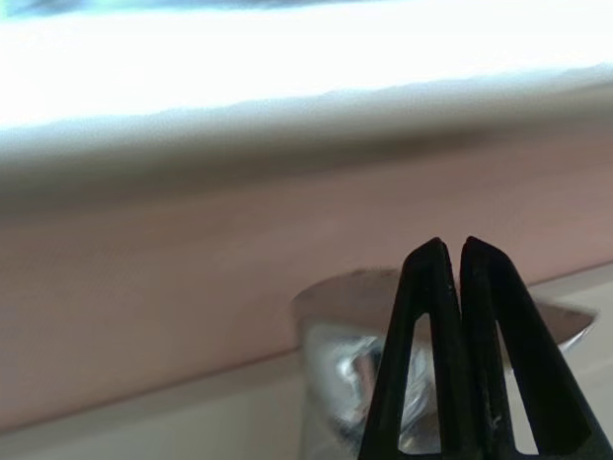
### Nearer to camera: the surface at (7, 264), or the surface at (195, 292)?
the surface at (7, 264)

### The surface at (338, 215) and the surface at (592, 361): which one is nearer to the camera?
the surface at (338, 215)

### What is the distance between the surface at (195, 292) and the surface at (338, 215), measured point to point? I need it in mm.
66 millimeters

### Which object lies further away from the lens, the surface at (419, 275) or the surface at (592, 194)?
the surface at (592, 194)

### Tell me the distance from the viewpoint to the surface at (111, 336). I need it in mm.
265 millimeters

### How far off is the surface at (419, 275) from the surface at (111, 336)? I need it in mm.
183 millimeters

